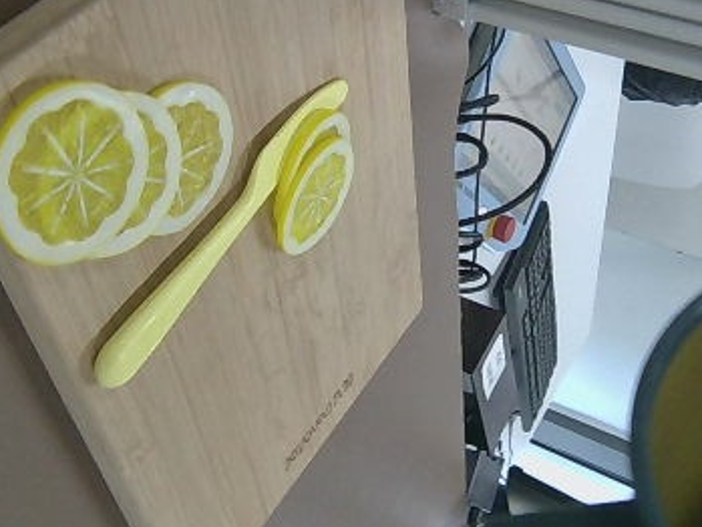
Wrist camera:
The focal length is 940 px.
camera to the point at column 280, row 238 distance pls
[A] 0.735 m [B] 0.418 m [C] 1.292 m
=> [B] 0.418 m
Give me the depth of the point at column 157, row 173.
[A] 0.164 m [B] 0.663 m [C] 0.330 m
=> [C] 0.330 m
Which is the more faraway one, the point at column 306, row 244 or the point at column 413, row 401?
[A] the point at column 413, row 401 [B] the point at column 306, row 244
=> [A] the point at column 413, row 401
Is the point at column 260, row 83 located more distant from the camera compared to the point at column 532, row 330?
[A] Yes [B] No
=> [B] No
